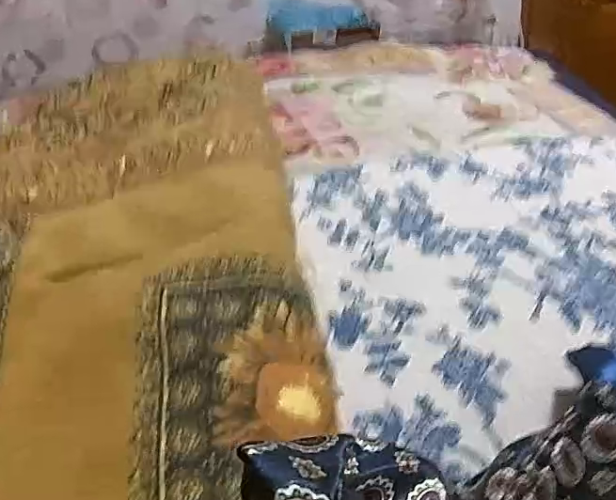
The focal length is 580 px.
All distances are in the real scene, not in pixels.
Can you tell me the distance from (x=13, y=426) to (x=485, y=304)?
0.201 meters

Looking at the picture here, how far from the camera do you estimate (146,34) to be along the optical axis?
1.868m

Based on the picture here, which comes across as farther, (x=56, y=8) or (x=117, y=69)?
(x=56, y=8)

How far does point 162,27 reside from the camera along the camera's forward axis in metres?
1.873

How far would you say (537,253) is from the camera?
28.6 cm

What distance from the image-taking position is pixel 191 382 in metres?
0.163

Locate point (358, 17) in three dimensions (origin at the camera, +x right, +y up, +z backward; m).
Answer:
(0.170, 0.820, -1.906)

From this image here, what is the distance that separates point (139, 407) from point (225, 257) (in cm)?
6.2

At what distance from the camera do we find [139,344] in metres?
0.174

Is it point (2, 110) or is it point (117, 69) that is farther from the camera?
point (2, 110)

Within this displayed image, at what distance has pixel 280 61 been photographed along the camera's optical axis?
1381 millimetres

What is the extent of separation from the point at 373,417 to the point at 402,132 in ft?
2.960

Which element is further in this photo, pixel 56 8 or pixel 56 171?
pixel 56 8

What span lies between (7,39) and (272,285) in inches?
78.22

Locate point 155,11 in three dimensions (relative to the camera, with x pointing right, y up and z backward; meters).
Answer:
(-0.515, 0.839, -1.836)

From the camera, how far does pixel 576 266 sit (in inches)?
10.94

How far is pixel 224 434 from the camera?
0.491 ft

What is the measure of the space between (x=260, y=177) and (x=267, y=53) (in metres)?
1.875

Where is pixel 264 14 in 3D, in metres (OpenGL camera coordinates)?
(-0.153, 0.849, -1.950)

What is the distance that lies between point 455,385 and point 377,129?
2.950ft

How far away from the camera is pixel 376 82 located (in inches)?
49.72

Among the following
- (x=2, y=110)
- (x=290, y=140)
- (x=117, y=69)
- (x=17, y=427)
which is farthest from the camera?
(x=2, y=110)

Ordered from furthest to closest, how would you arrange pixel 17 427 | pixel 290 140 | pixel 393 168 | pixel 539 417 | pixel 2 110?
pixel 2 110 > pixel 290 140 > pixel 393 168 > pixel 539 417 > pixel 17 427
